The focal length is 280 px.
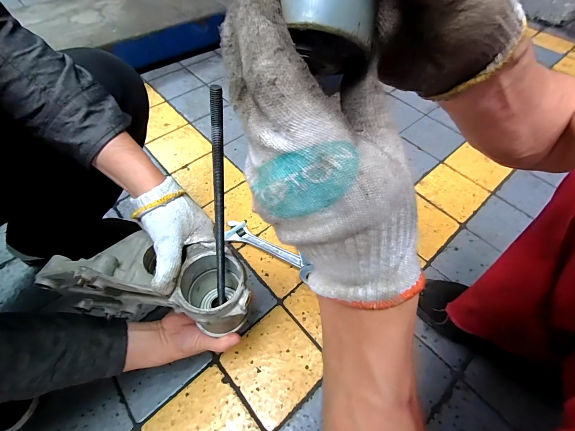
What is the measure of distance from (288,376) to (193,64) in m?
1.081

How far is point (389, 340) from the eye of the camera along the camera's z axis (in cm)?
15.9

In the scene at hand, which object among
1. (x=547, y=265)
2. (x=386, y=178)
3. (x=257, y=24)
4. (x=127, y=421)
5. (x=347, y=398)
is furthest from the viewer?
(x=127, y=421)

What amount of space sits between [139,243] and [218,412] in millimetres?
329

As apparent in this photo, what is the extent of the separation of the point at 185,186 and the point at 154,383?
43.7 cm

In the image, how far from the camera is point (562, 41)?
119.0 cm

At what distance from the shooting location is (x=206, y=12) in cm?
106.4

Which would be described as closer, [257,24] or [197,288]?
[257,24]

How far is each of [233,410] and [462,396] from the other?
15.58 inches

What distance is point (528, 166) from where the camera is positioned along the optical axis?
34.3cm

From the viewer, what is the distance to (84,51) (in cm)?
36.0

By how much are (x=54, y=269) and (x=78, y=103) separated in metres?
0.182

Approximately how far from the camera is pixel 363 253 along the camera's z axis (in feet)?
0.501

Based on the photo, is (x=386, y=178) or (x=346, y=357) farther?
(x=346, y=357)

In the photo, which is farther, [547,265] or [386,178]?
[547,265]

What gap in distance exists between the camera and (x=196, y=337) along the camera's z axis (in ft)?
1.264

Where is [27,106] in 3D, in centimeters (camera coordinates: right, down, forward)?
(-26.7, -11.2, 29.1)

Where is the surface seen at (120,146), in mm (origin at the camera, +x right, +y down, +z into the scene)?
(-188, -78, 320)

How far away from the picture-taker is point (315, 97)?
0.125m

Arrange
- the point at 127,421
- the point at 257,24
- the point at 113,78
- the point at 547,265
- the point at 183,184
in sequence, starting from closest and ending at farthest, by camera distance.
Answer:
the point at 257,24 < the point at 547,265 < the point at 113,78 < the point at 127,421 < the point at 183,184

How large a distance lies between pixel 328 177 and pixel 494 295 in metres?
0.368

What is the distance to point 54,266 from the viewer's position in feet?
1.043

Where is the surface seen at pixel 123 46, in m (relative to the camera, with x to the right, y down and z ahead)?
(-0.540, -0.555, 0.933)
